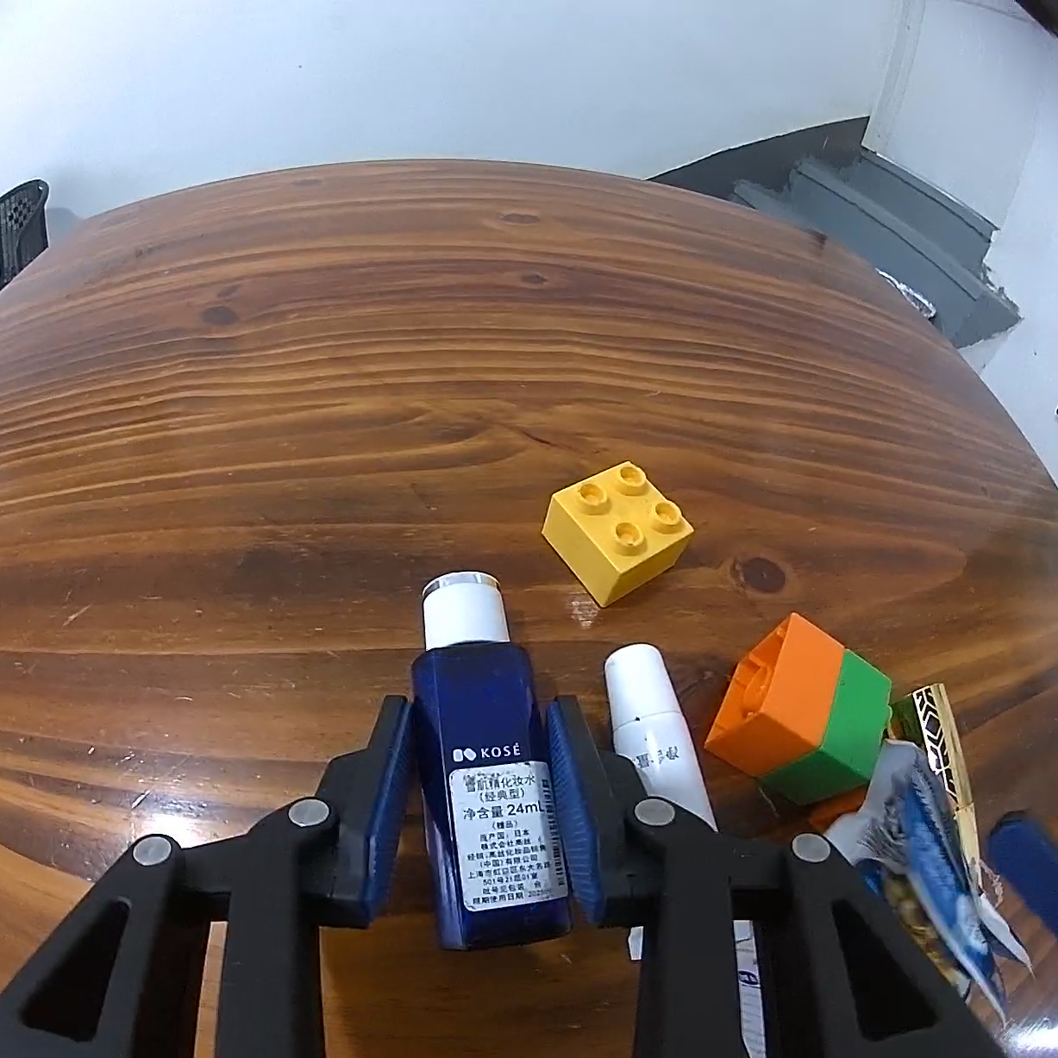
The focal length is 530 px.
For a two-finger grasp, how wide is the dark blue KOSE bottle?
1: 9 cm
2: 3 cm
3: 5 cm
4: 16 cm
2: 3 cm
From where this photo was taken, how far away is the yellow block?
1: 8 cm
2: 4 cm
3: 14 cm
3: 14 cm
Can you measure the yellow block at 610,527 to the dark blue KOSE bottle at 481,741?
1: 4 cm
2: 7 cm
2: 7 cm
